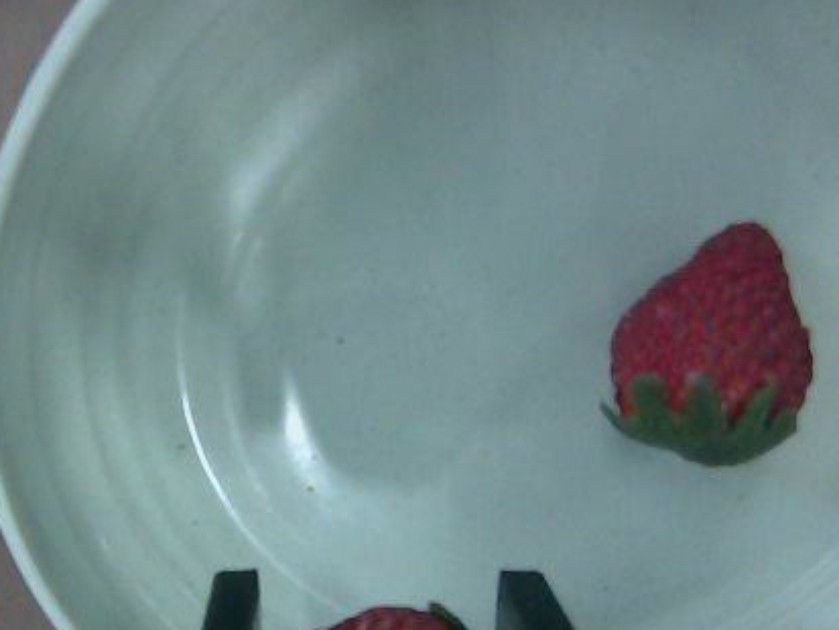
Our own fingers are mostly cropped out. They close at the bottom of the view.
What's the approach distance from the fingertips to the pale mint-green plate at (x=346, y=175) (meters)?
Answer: Roughly 0.007 m.
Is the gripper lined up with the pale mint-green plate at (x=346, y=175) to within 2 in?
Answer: No.
